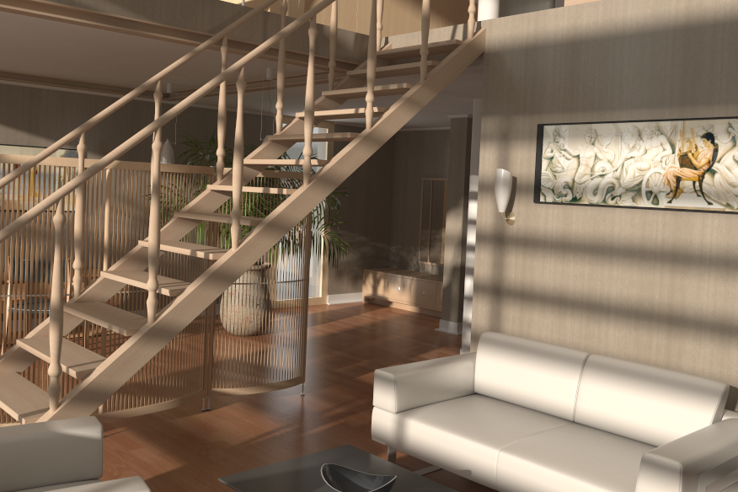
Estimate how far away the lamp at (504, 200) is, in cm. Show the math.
Edges: (504, 169), (506, 224)
Real size ≈ 34.9 cm
Apparent size = √((506 − 504)² + (224 − 169)²) = 55 px
Focal length ≈ 750 px
Depth = focal length × real size / apparent size = 750 × 34.9 / 55 = 475.9 cm
